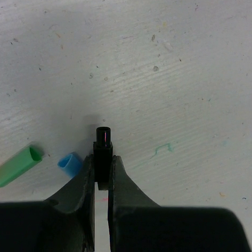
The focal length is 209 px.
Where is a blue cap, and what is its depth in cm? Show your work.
Location: (70, 163)
Edges: (64, 171), (79, 156)
Apparent size = √((79 − 64)² + (171 − 156)²) = 21 px
Real size ≈ 1.4 cm
Distance from the camera = focal length × real size ÷ apparent size = 209 × 1.4 ÷ 21 = 13.9 cm
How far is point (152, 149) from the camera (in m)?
0.16
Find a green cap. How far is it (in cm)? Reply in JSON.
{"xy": [17, 165], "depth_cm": 13.1}
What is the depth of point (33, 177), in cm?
14.6
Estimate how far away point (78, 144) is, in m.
0.14
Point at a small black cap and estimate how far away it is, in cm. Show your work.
Location: (103, 136)
Edges: (103, 126), (103, 147)
Apparent size = 147 − 126 = 21 px
Real size ≈ 1.3 cm
Distance from the camera = focal length × real size ÷ apparent size = 209 × 1.3 ÷ 21 = 12.9 cm
